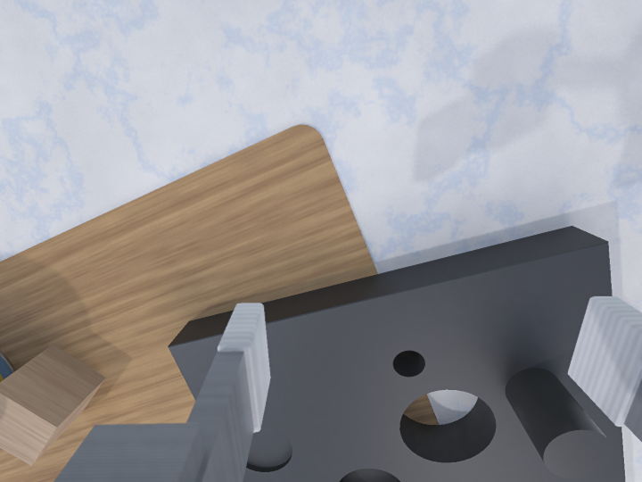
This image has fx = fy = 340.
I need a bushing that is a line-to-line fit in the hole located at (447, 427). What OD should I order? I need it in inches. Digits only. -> 2.0
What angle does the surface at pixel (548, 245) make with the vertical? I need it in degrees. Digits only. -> 0
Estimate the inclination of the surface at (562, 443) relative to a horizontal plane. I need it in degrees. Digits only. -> 0
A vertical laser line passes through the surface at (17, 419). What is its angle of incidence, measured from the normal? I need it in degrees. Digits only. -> 0
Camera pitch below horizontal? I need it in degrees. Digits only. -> 71
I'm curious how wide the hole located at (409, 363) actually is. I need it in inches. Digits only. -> 0.6
